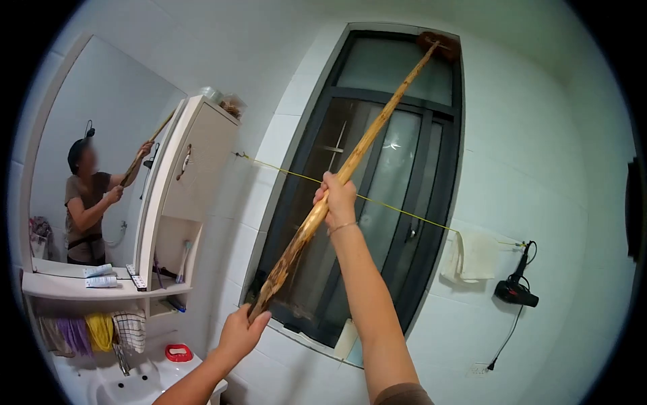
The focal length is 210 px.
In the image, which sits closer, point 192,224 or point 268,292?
point 268,292

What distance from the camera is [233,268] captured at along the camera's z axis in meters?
0.908

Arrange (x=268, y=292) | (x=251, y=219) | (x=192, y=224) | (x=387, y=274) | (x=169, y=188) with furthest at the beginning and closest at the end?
(x=251, y=219)
(x=387, y=274)
(x=192, y=224)
(x=169, y=188)
(x=268, y=292)

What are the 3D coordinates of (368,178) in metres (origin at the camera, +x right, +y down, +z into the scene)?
(0.190, -0.140, 0.896)

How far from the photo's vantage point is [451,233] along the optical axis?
2.144ft

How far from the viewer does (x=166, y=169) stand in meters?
0.501

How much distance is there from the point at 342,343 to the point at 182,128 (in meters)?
1.005

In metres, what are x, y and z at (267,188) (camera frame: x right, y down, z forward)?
(-0.263, -0.097, 0.915)

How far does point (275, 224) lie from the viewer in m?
1.012

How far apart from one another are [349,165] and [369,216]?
473 millimetres

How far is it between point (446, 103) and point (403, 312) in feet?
3.385

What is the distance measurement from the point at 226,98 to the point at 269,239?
687mm

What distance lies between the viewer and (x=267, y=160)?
952mm

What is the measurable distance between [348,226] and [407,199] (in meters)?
0.572

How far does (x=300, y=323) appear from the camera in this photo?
2.807ft

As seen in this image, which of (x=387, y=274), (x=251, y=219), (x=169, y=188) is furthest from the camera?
(x=251, y=219)

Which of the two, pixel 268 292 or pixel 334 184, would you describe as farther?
pixel 334 184

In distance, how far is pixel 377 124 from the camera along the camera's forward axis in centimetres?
48.7

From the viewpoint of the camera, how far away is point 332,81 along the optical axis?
103.0 centimetres

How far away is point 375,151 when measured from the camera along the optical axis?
2.963 ft

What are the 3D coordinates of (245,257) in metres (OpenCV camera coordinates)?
(-0.370, 0.220, 0.896)

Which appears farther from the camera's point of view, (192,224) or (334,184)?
(192,224)

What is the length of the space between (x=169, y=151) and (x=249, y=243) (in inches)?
21.35
